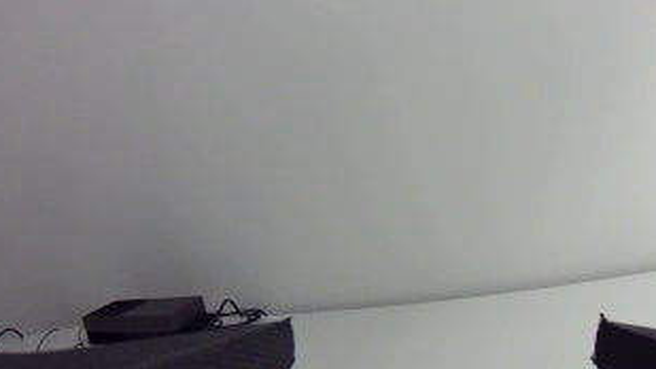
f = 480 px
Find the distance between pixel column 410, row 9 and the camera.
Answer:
approx. 738 mm
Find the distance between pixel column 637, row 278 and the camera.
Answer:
approx. 633 mm
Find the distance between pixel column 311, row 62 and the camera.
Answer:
approx. 797 mm
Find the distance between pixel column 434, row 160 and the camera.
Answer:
approx. 758 mm
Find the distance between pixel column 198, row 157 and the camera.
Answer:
approx. 881 mm
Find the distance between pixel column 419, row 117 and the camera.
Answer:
approx. 757 mm
